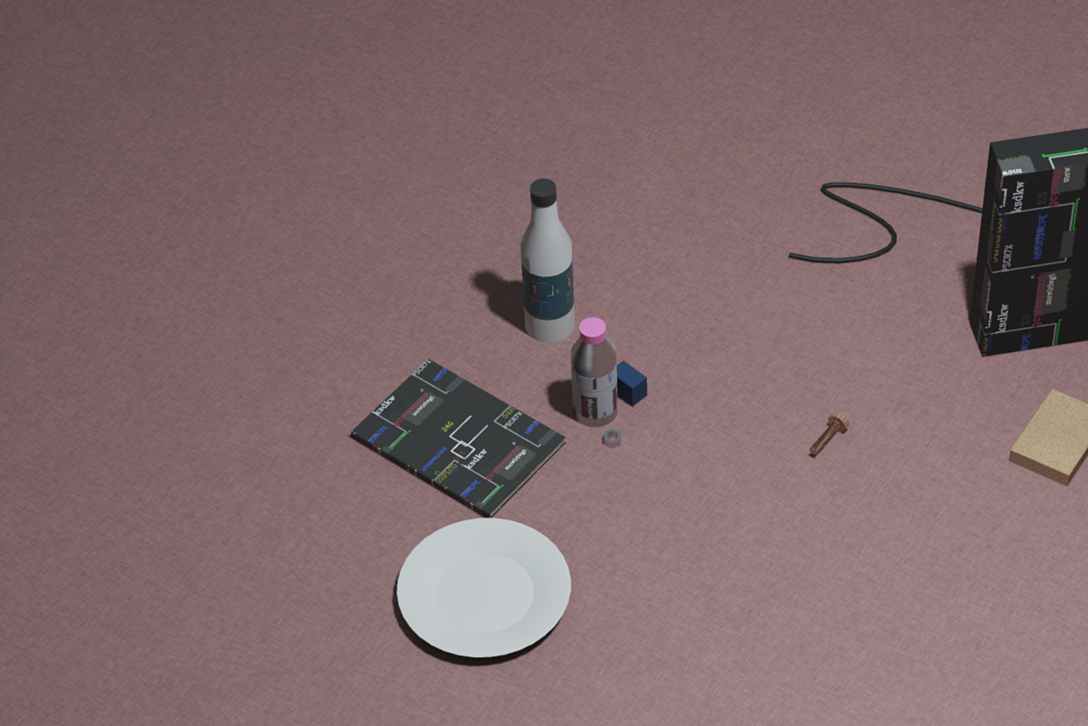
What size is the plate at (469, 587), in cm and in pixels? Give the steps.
Physical span ≈ 19.0 cm
Edges: (398, 587), (569, 587)
Span in the image = 569 - 398 = 171 px
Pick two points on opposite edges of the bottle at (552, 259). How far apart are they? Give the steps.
Physical span ≈ 5.8 cm
Edges: (521, 261), (571, 259)
Span in the image = sqrt((571 - 521)^2 + (261 - 259)^2) = 50 px
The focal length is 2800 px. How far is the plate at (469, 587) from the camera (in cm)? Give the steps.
Depth = focal length * physical span / span in the image = 2800 * 19.0 / 171 = 311.1 cm
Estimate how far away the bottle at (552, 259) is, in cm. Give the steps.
Depth = focal length * physical span / span in the image = 2800 * 5.8 / 50 = 324.8 cm
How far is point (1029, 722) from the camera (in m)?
2.963
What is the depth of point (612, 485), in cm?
319.8
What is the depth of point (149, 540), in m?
3.170
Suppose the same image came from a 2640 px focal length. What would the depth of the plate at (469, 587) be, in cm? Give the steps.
Depth = focal length * physical span / span in the image = 2640 * 19.0 / 171 = 293.3 cm
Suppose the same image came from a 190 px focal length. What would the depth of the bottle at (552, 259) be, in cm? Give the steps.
Depth = focal length * physical span / span in the image = 190 * 5.8 / 50 = 22.0 cm
